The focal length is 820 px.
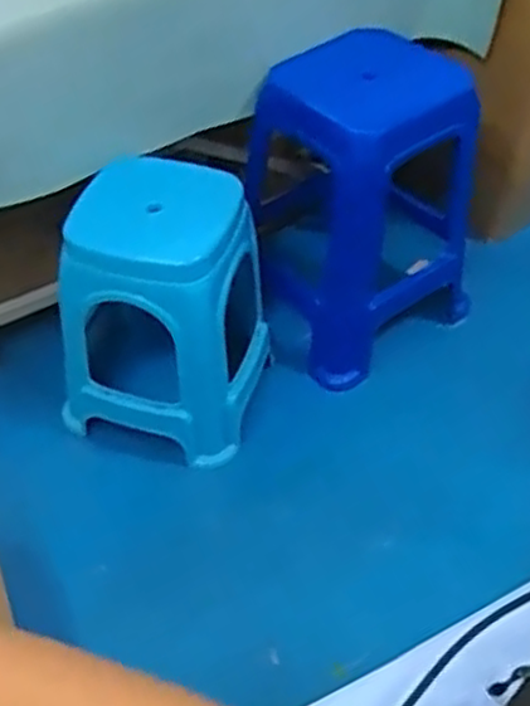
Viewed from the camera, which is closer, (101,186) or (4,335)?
(101,186)

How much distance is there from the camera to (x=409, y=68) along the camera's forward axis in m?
1.465

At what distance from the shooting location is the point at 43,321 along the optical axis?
5.514 feet

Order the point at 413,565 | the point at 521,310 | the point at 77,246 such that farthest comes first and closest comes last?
the point at 521,310
the point at 413,565
the point at 77,246

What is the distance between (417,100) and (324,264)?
33.5 cm

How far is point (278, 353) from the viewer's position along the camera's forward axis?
1.736 m

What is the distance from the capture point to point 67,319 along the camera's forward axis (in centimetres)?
139.0

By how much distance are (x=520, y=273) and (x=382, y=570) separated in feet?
2.393

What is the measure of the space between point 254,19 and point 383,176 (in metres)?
0.342

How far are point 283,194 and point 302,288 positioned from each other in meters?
0.347

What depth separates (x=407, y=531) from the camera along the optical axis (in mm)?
1558

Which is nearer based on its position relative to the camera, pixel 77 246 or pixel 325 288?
pixel 77 246

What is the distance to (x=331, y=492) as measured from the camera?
1.570 metres

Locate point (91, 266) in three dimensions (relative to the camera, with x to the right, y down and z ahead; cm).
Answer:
(-28.6, -14.3, 133.7)

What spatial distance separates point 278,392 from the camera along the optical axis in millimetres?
1630

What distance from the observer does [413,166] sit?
148.3 centimetres

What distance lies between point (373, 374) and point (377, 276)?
0.761 ft

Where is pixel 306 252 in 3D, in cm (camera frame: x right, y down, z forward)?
(7.7, -19.2, 161.4)

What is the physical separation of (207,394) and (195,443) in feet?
0.370

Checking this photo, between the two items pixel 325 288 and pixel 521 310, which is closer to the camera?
pixel 325 288

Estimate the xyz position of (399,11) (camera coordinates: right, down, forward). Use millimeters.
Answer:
(243, -626, 1585)

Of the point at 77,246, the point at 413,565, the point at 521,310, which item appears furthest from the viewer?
the point at 521,310

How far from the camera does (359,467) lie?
62.98 inches
